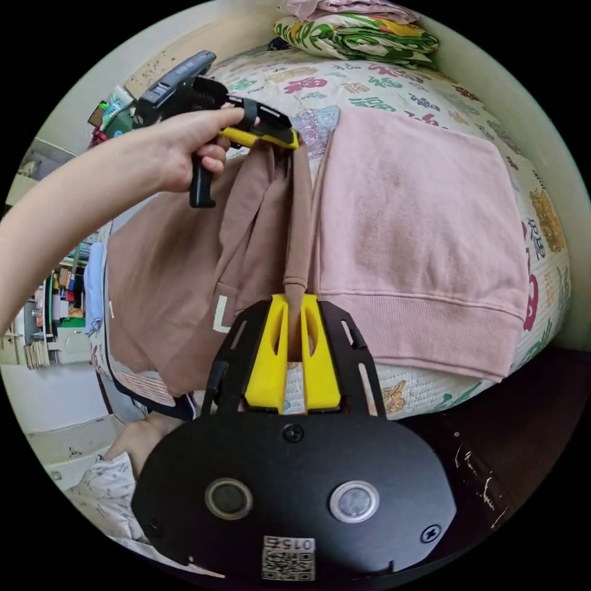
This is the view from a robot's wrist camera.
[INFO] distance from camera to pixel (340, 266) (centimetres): 26.1
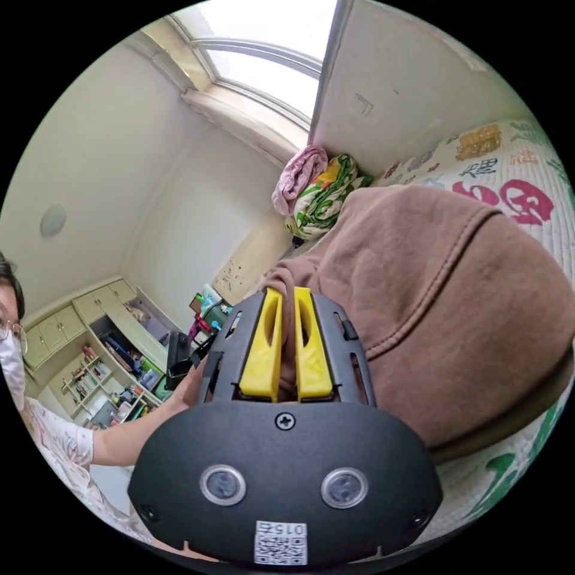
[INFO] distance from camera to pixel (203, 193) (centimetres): 292.7
